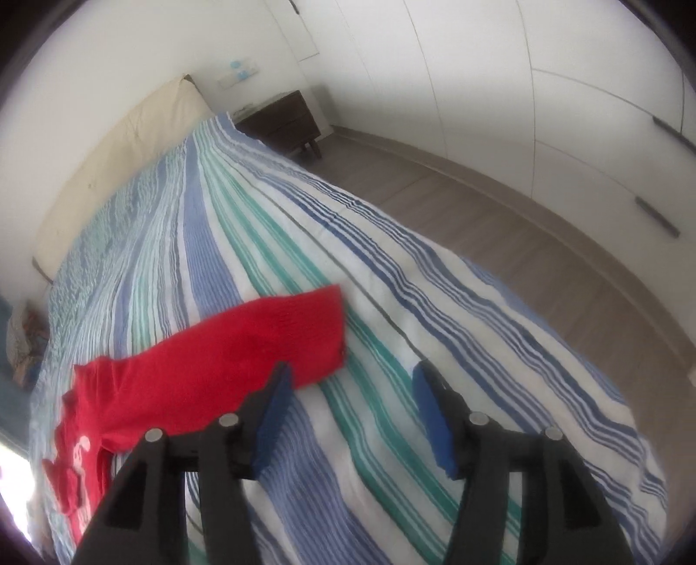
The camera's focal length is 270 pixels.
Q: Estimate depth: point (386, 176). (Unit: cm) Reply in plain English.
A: Its depth is about 114.3 centimeters.
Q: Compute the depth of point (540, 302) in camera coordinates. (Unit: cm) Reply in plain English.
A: Maybe 61.7 centimeters.
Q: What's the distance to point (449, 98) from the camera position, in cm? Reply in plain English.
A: The camera is 67.2 centimeters from point (449, 98).
